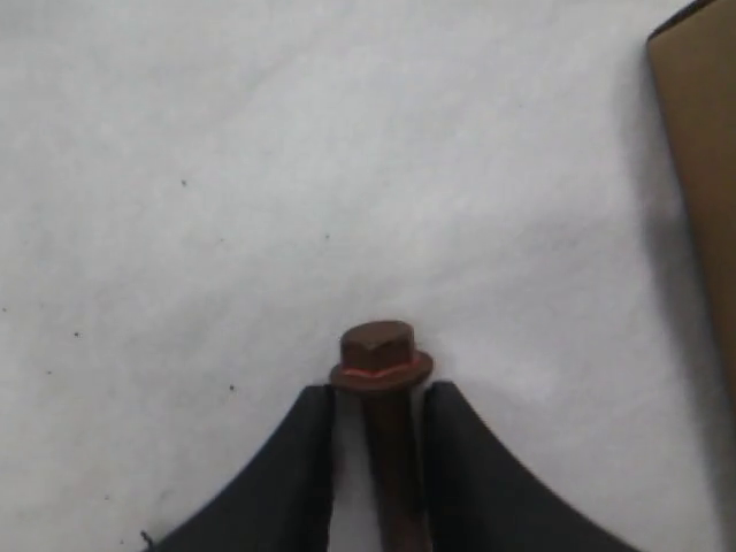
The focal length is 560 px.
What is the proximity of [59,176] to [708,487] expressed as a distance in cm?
14.8

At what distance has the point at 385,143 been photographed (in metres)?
0.114

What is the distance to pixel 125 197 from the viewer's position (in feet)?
0.382

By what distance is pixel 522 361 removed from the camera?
0.369ft

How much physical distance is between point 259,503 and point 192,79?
8.1 cm

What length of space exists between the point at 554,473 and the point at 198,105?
0.342 ft

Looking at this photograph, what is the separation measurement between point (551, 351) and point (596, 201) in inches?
1.20

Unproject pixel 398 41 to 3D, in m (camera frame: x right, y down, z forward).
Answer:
(0.005, -0.042, 0.114)

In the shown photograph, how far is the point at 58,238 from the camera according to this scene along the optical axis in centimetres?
11.7

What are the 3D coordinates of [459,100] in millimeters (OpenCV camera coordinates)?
(17, -30, 112)

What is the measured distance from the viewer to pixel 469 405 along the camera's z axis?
0.103 meters

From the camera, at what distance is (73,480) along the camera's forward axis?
11.8 centimetres

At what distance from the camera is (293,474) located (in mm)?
81

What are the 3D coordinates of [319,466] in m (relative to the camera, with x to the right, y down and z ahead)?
(-0.009, 0.035, 0.092)

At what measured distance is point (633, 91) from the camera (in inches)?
4.13

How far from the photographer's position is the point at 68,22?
117mm

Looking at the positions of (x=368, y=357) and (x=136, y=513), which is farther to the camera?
(x=136, y=513)

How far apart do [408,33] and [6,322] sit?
0.331 ft

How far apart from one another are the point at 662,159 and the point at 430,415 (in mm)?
65
